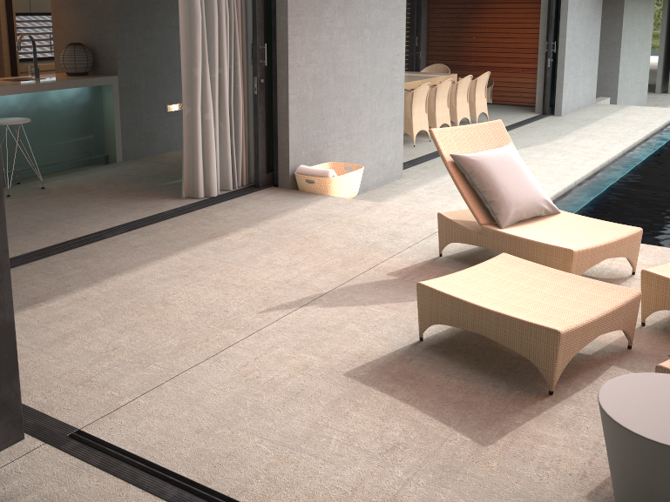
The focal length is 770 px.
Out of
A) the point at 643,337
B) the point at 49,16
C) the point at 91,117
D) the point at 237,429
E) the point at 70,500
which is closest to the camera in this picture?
the point at 70,500

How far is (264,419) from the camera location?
10.2ft

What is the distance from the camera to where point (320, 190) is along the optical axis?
22.0ft

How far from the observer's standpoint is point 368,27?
24.8 ft

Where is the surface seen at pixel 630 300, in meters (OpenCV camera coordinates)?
(1.34, 0.22, 3.60)

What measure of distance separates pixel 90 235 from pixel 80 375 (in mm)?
2149

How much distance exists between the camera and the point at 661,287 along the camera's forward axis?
12.7 ft

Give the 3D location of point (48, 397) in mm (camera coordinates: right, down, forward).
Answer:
(-1196, 606, 3262)

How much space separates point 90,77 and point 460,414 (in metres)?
5.70

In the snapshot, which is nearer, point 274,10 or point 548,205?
point 548,205

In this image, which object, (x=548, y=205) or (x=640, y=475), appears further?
(x=548, y=205)

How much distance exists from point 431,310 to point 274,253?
1.65 meters

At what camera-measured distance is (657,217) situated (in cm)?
719

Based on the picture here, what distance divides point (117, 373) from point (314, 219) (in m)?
2.69

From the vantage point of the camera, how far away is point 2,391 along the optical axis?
280cm

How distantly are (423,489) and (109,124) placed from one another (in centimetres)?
613

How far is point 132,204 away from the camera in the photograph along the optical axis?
20.5ft

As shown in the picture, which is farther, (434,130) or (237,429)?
(434,130)

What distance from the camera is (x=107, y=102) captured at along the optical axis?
25.4 ft

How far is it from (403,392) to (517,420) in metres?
0.47

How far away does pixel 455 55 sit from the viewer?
19035 millimetres

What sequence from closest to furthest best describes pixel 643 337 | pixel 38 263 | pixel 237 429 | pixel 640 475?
pixel 640 475, pixel 237 429, pixel 643 337, pixel 38 263

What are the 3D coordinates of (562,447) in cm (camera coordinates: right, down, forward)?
(83, 71, 295)
